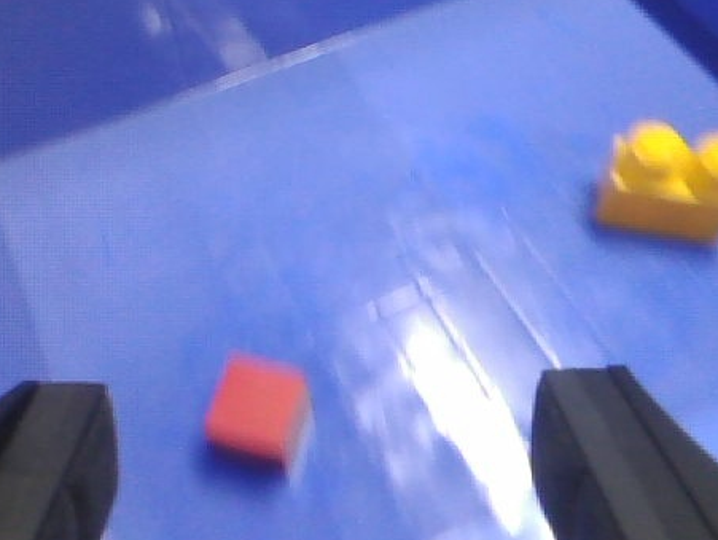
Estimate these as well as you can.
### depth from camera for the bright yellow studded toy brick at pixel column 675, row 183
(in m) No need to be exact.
~0.38 meters

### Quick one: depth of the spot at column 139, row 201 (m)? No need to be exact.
~0.42 meters

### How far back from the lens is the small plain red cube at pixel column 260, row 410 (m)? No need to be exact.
~0.32 meters

